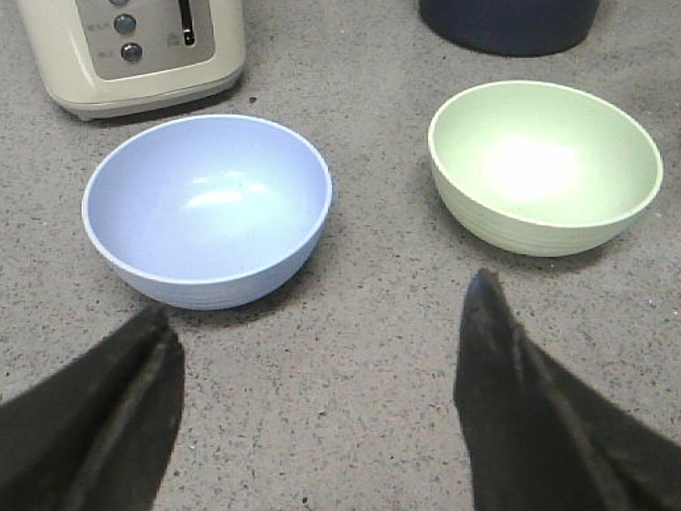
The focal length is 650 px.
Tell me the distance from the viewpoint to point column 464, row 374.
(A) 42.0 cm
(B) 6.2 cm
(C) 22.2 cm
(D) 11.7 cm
D
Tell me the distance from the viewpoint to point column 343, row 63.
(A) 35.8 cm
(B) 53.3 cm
B
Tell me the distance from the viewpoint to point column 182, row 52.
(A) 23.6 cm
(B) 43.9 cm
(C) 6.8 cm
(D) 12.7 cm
B
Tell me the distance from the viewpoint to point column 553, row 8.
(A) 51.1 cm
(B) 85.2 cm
A
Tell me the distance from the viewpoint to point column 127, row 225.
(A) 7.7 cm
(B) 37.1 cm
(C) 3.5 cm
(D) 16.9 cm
B
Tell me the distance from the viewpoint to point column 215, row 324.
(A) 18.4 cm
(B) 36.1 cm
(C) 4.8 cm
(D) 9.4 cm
B
